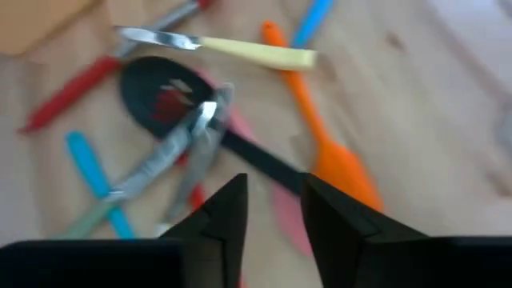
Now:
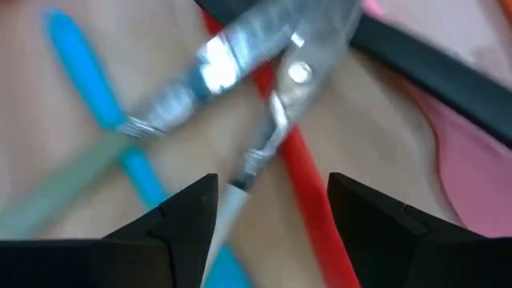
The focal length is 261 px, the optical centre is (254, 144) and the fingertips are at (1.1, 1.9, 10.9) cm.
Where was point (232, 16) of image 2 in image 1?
[167, 129]
